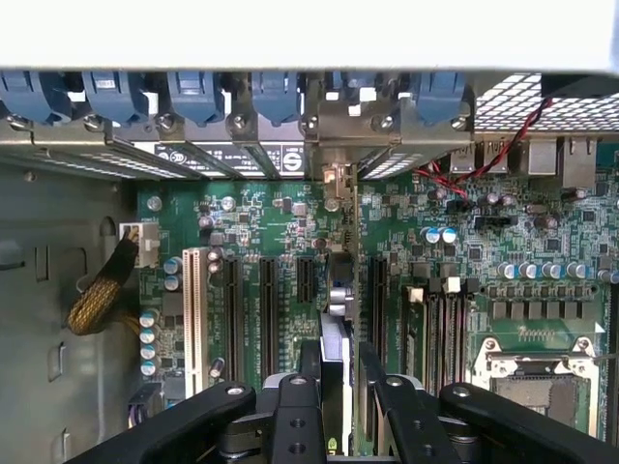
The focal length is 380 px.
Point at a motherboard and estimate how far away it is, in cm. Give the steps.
Location: (485, 292)
Edge pixels: (140, 291), (612, 291)
Span in pixels = 612 − 140 = 472 px
Real span ≈ 27.5 cm
Depth = focal length × real span / span in pixels = 380 × 27.5 / 472 = 22.1 cm
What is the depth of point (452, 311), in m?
0.22
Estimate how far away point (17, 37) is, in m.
0.06
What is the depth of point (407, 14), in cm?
6.4
